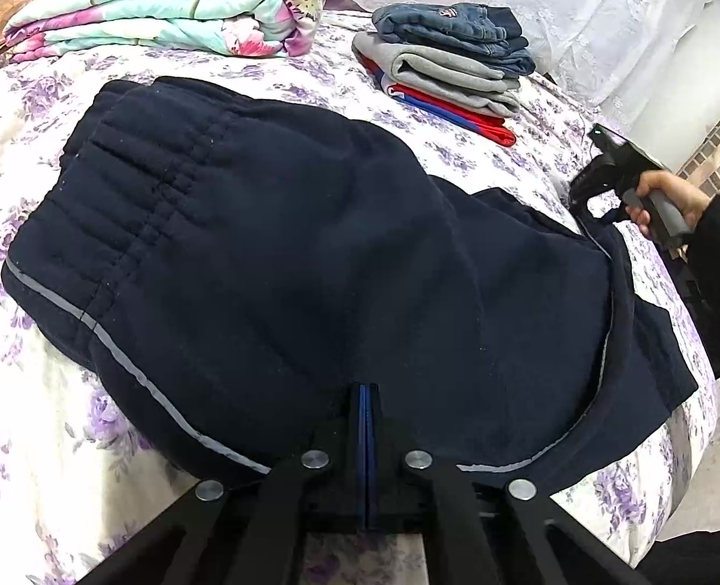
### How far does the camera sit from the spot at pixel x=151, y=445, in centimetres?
7.9 cm

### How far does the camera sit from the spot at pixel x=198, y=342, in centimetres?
8.2 cm

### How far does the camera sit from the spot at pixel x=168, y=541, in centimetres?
4.3 cm

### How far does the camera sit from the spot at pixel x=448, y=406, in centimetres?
11.9 cm

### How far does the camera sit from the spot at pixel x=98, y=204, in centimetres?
7.5 cm

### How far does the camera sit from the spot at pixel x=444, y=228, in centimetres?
13.5 cm

